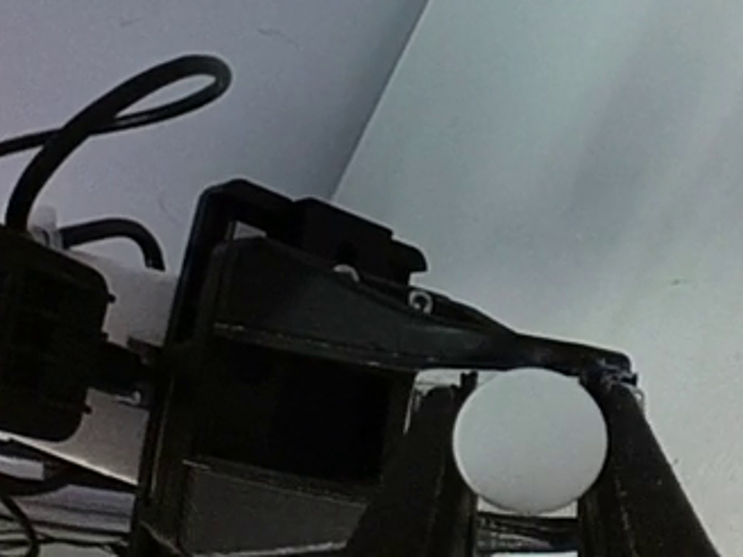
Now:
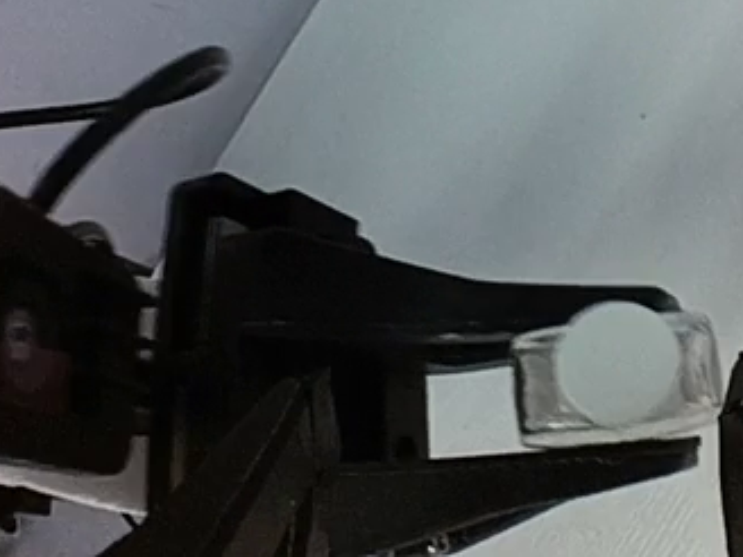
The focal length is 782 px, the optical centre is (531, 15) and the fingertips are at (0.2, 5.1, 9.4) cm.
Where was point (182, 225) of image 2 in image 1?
[202, 229]
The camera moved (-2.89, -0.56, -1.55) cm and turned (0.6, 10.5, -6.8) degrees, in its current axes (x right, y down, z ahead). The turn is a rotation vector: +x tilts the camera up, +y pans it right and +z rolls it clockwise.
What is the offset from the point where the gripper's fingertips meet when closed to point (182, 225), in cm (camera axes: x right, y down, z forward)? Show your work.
Match in image 1: (202, 229)
Lens distortion: significant, but it mostly cancels in the depth
Without the rotation = (202, 229) rotated by (-0.6, -10.5, 6.8) degrees = (-11, 207)
Parallax in x = -11 - 182 = -193 px
Pixels from centre = -11 - 531 = -542 px
Depth = (focal length · move right - pixels from centre · move ahead) / parallax = (782 · (-2.89) - (-542) · (-1.55)) / (-193) = (-2259.98 - 840.1) / (-193) = -3100.08 / (-193) = 16.1 cm
Right of the camera ≈ -7.9 cm
Down from the camera ≈ 4.8 cm
Offset = (right, down, depth) - fingertips = (-7.9, 4.8, 16.1) - (0.2, 5.1, 9.4) = (-8.1, -0.3, 6.7) cm
Would closing now pinch that exact spot? no
